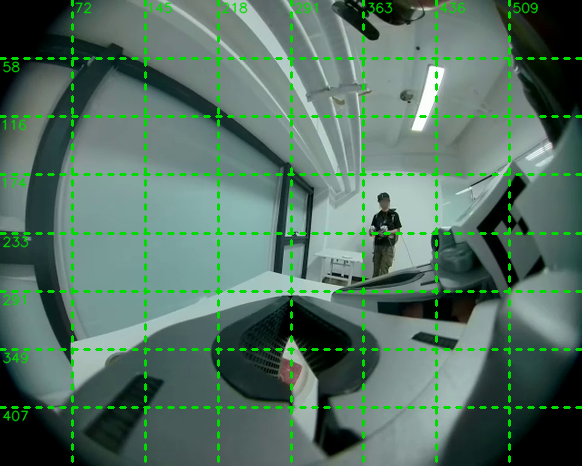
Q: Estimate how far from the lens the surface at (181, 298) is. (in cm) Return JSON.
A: {"result_cm": 67.0}
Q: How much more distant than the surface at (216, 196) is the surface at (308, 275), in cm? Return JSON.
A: {"result_cm": 149.5}
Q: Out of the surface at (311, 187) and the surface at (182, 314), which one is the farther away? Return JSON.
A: {"result": "surface at (311, 187)"}
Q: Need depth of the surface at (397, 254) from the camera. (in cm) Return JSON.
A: {"result_cm": 256.7}
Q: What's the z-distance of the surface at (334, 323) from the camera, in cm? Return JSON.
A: {"result_cm": 6.7}
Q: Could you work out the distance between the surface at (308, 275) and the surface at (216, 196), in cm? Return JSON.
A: {"result_cm": 199.1}
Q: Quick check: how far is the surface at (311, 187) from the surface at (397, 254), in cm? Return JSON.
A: {"result_cm": 238.3}
